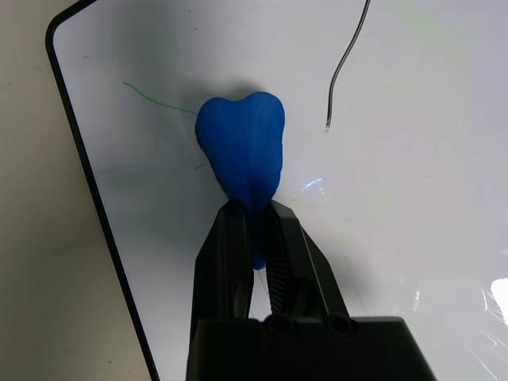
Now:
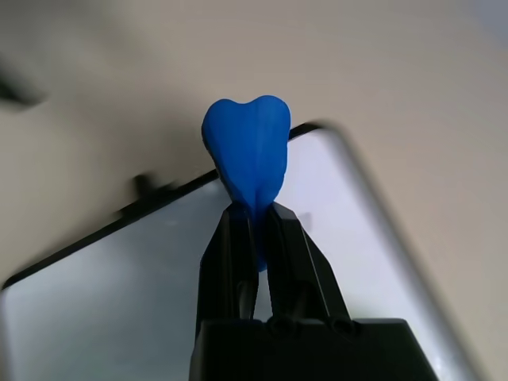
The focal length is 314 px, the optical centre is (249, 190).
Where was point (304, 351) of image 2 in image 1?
on the gripper
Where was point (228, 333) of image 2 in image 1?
on the gripper
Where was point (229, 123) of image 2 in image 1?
moved
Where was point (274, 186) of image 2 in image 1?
moved
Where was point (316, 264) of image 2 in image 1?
on the gripper
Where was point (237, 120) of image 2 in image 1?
moved
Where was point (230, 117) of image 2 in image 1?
moved
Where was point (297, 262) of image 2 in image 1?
on the gripper
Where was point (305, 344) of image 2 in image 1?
on the gripper
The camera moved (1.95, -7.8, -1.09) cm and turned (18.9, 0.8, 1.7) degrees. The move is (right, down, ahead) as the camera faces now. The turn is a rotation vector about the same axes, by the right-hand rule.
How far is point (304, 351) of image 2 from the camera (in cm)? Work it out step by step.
Match in image 1: it moves with the camera, so can't triangulate
Depth ≈ 6.4 cm
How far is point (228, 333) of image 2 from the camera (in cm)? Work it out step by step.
Match in image 1: it moves with the camera, so can't triangulate
Depth ≈ 6.6 cm
